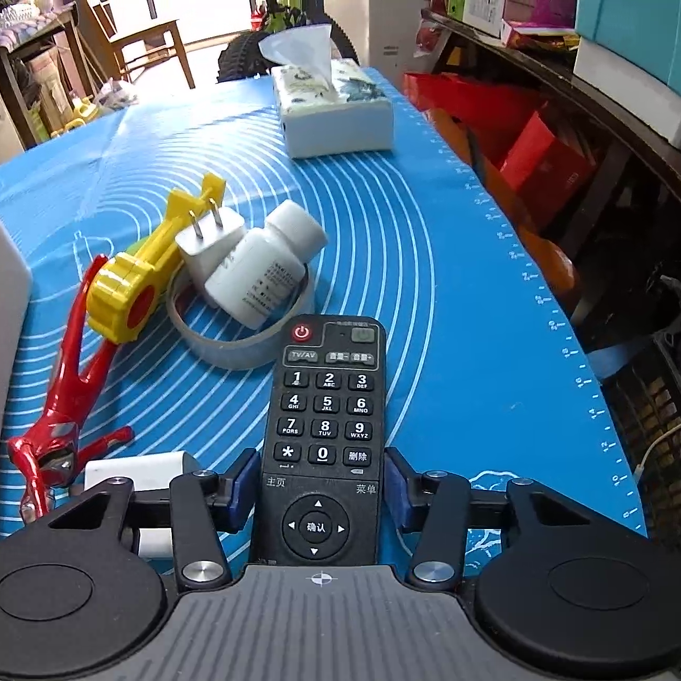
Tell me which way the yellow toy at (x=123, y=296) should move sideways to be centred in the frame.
right
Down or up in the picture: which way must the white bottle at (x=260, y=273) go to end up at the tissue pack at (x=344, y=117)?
up
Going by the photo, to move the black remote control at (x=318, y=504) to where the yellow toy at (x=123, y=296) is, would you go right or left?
left
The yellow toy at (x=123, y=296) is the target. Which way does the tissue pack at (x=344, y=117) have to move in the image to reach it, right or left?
left
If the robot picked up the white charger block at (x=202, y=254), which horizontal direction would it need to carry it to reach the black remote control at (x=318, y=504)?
right
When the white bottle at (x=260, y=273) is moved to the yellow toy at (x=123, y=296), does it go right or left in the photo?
left
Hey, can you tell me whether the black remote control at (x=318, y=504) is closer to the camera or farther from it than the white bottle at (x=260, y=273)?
closer
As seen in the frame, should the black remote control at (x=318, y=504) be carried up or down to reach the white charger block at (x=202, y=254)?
up
